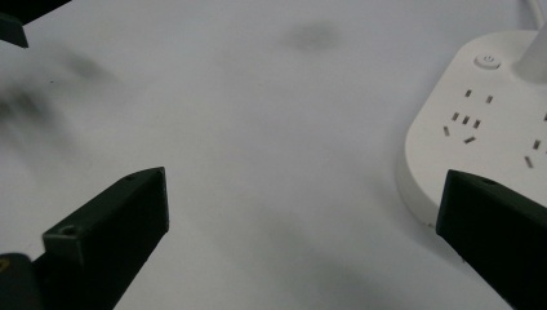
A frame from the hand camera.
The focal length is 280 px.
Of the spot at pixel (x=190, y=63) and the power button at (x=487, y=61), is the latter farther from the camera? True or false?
False.
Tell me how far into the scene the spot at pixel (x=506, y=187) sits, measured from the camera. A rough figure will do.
78 mm.
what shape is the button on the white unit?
It looks round, seen as an oval from this angle.
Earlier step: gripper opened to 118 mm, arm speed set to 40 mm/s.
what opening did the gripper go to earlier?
118 mm
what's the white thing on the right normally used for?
Plugging in electrical devices
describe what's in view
A white power strip sits at the right on a pale grey-white surface with some dark smudgy shadows, and black gripper fingers show at the edges.
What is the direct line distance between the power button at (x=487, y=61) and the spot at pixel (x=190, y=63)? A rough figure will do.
274 mm.
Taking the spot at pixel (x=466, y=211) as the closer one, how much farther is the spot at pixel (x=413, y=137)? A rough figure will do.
97 mm.
